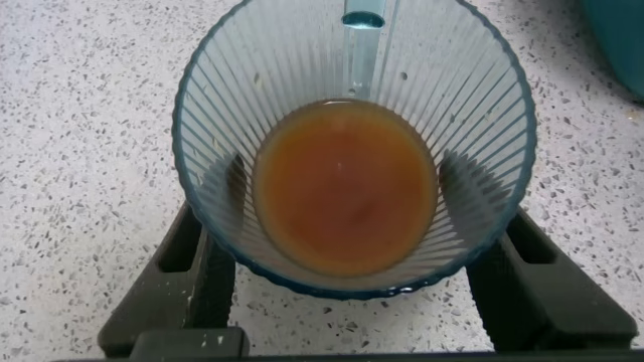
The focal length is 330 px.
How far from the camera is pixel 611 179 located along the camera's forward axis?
0.17m

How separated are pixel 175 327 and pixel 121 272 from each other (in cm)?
13.5

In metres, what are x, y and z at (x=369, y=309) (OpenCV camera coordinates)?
(0.026, 0.063, 0.158)

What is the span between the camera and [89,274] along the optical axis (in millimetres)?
176

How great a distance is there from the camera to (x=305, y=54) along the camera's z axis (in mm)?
119

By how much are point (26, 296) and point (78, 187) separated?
63mm

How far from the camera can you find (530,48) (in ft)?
0.66

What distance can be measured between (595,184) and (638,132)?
0.139 ft

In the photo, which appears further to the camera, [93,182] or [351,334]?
[93,182]

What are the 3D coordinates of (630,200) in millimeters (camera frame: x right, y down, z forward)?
(161, 11, 165)

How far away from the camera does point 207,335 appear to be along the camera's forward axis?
6.1 centimetres

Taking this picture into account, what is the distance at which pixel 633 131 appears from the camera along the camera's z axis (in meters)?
0.18

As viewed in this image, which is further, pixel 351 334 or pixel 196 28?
pixel 196 28

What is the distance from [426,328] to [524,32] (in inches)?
7.52

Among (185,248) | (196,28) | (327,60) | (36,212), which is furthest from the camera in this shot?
(196,28)

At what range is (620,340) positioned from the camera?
0.06 metres

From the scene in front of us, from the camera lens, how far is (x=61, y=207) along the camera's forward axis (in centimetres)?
19.1

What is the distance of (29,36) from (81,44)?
0.146 ft

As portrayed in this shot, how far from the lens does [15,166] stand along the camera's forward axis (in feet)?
0.67

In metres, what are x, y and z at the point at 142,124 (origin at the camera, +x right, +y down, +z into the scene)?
(-0.111, -0.036, 0.206)

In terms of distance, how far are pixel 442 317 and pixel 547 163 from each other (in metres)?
0.10

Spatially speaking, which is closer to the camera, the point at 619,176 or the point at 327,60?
the point at 327,60

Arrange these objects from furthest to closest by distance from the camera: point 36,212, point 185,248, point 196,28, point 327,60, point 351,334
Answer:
point 196,28
point 36,212
point 351,334
point 327,60
point 185,248
